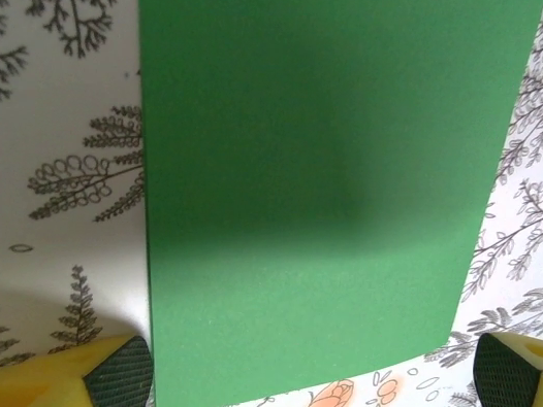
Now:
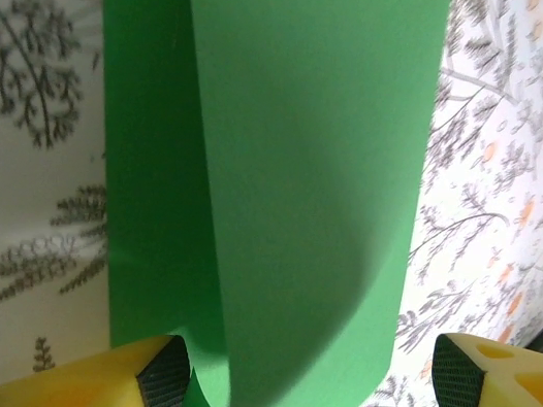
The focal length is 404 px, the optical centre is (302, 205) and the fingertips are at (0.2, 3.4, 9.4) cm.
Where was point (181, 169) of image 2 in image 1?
[225, 98]
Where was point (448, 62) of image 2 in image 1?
out of view
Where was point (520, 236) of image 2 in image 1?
out of view
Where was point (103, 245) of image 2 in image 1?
[140, 175]
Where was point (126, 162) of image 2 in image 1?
[164, 82]
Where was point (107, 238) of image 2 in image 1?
[144, 168]
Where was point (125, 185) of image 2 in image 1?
[163, 110]
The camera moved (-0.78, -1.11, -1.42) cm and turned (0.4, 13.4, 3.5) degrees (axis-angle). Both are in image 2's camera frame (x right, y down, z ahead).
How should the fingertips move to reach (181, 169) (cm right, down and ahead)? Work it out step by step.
Match in image 1: (225, 98)
Lens distortion: small
Without the rotation = (225, 98) rotated by (-0.4, -13.4, -3.5) degrees = (114, 101)
Shift in y = 101 - 169 = -68 px
Pixels from centre = 101 - 205 = -104 px
Depth = (focal length * move down - pixels from centre * move ahead) / shift = (404 * (-1.11) - (-104) * (-1.42)) / (-68) = (-448.44 - 147.68) / (-68) = -596.12 / (-68) = 8.8 cm
Right of the camera = (x - centre x) * depth / focal length = (181 - 302) * 8.8 / 404 = -2.6 cm
Down from the camera = (y - centre y) * depth / focal length = (169 - 205) * 8.8 / 404 = -0.8 cm
From the fingertips = (right, down, depth) - fingertips = (-2.6, -0.8, 8.8) - (0.2, 3.4, 9.4) = (-2.8, -4.2, -0.6) cm
If I closed now, would that point be between the fingertips? no
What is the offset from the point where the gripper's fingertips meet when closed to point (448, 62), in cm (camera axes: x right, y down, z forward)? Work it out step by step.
Match in image 1: out of view, so can't triangulate
Depth ≈ 13.7 cm
Right of the camera = (x - centre x) * depth / focal length = (448 - 302) * 13.7 / 404 = 5.0 cm
Down from the camera = (y - centre y) * depth / focal length = (62 - 205) * 13.7 / 404 = -4.8 cm
From the fingertips = (right, down, depth) - fingertips = (5.0, -4.8, 13.7) - (0.2, 3.4, 9.4) = (4.8, -8.2, 4.3) cm
If I closed now, would that point be between the fingertips? no
